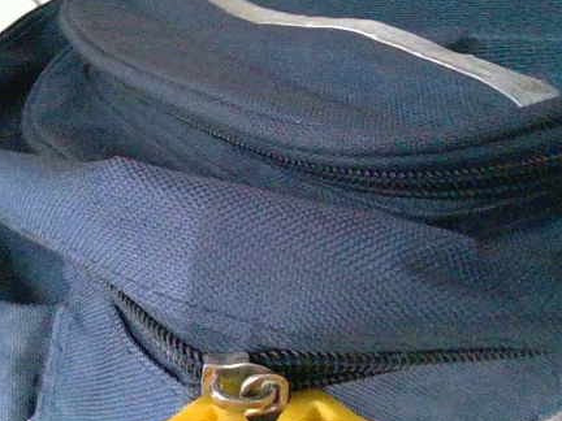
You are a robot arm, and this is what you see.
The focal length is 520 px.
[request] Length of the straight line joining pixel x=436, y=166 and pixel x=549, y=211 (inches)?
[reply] 1.2 inches
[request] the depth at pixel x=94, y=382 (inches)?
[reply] 4.7 inches
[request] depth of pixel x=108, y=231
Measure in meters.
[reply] 0.098 meters
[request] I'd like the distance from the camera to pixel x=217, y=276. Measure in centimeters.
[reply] 8.7 centimeters
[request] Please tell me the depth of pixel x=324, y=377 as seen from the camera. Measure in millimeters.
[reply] 93 millimeters
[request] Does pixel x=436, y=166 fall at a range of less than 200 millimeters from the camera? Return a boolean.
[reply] True
